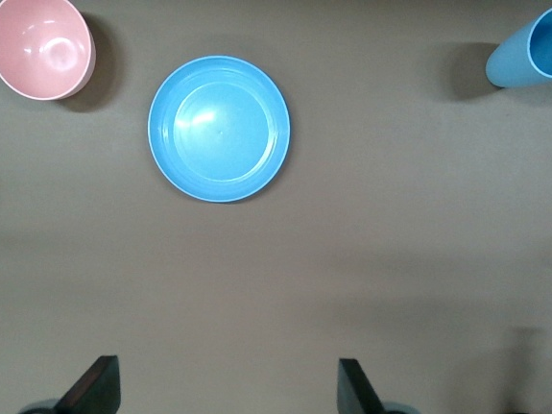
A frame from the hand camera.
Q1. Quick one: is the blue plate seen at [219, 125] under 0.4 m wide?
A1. yes

